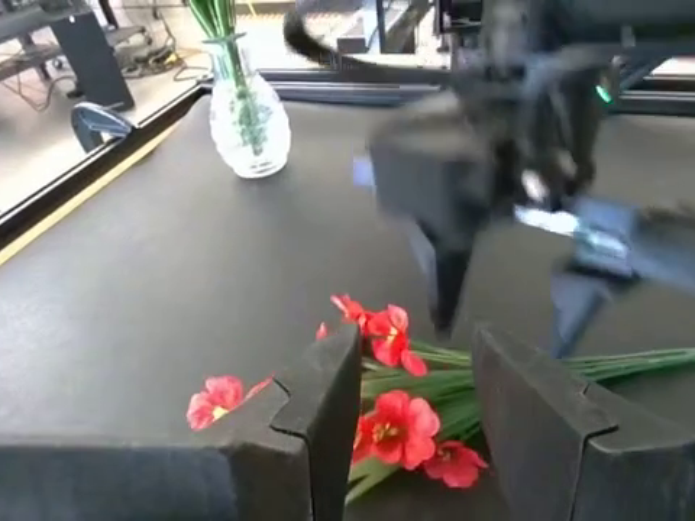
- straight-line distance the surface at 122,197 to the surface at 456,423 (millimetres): 405
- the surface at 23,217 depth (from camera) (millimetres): 466
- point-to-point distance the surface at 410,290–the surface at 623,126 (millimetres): 312
